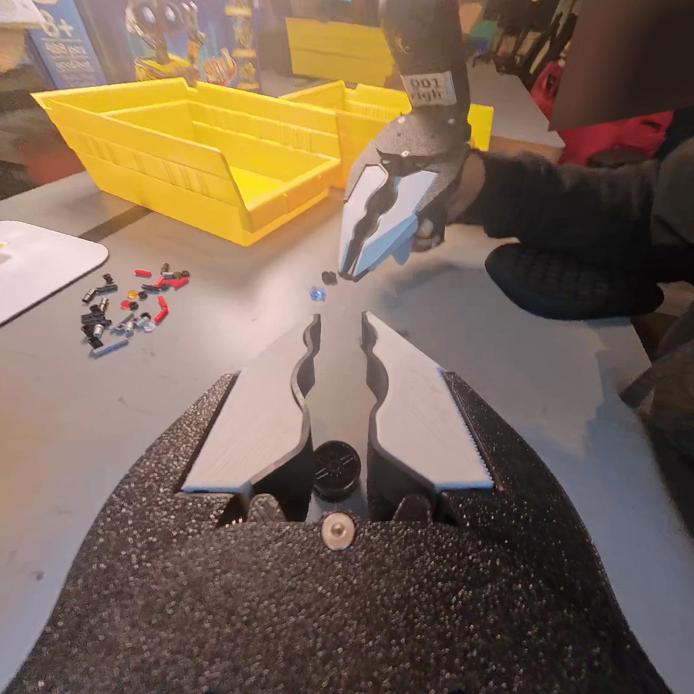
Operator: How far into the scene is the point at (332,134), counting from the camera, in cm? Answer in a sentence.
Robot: Measured from the camera, the point at (332,134) is 39.8 cm away.
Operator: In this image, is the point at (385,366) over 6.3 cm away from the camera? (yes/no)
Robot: yes
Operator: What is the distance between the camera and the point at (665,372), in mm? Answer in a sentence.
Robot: The distance from the camera to the point at (665,372) is 214 mm.
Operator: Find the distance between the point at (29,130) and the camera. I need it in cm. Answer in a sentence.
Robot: The point at (29,130) appears at a camera distance of 169.3 cm.
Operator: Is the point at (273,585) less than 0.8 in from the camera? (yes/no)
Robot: no
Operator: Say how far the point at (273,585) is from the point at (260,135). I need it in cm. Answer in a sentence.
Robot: The real-world distance between the point at (273,585) and the point at (260,135) is approximately 55.1 cm.
